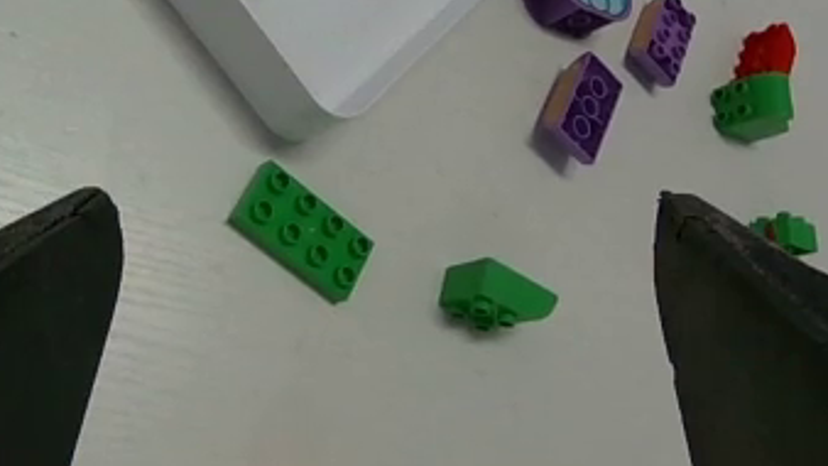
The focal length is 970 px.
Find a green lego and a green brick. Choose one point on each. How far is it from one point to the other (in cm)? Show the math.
Green lego: at (280, 217), depth ~ 41.4 cm
Green brick: at (488, 293), depth ~ 44.7 cm
Gap across the image ~ 10.0 cm
Depth gap = 44.7 - 41.4 = 3.3 cm
Total distance = sqrt(gap across the image**2 + depth gap**2) = sqrt(10.0**2 + 3.3**2) = 10.5 cm
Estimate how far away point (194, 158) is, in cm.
40.7
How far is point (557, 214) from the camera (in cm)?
53.6
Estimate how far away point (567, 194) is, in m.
0.544
